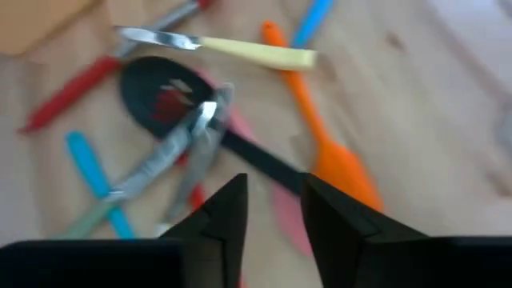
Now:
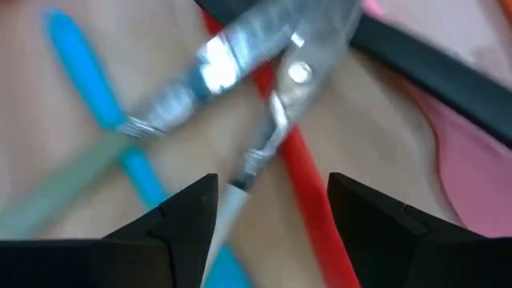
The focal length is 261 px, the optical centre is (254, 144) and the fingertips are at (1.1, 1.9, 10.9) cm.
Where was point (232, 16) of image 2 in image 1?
[167, 129]
